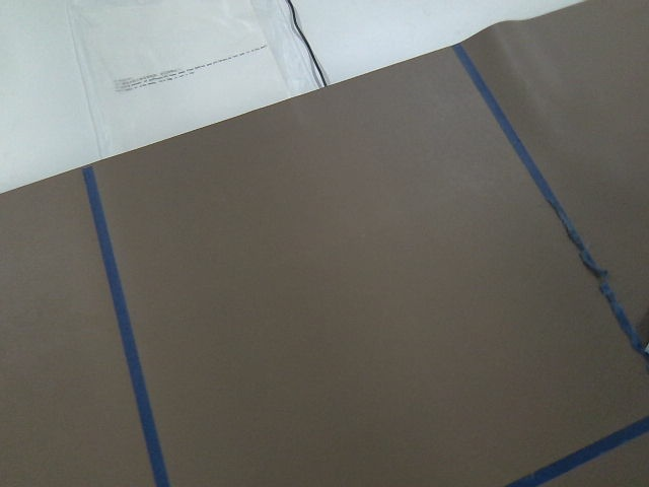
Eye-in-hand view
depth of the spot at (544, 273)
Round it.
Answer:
43 cm.
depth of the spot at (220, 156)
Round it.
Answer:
46 cm.
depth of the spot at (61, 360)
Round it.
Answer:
39 cm.
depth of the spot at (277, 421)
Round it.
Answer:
38 cm.
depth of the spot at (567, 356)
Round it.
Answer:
40 cm.
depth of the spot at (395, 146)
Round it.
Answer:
47 cm.
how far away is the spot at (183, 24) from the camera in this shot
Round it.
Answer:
64 cm.
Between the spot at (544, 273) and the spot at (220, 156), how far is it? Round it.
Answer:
32 cm.
